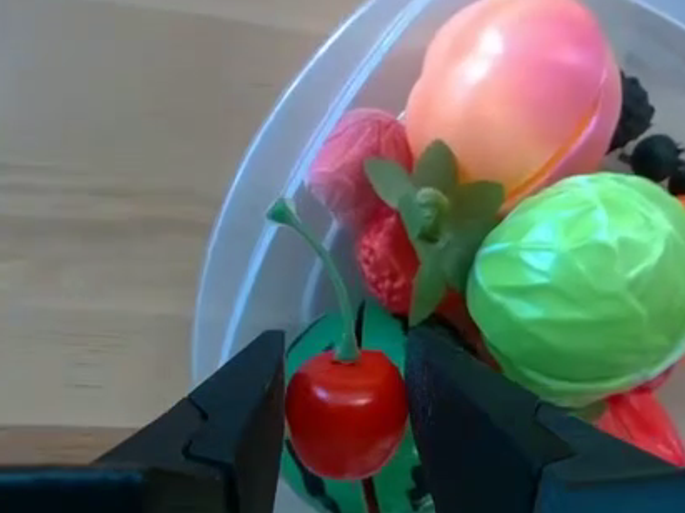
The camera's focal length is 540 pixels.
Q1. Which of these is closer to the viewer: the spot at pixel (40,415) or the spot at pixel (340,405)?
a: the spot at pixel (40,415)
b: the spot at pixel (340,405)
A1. b

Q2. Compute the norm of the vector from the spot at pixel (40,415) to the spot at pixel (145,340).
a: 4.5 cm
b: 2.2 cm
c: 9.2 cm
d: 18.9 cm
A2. a

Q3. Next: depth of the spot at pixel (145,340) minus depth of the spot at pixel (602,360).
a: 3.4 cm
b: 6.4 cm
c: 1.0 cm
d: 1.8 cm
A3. b

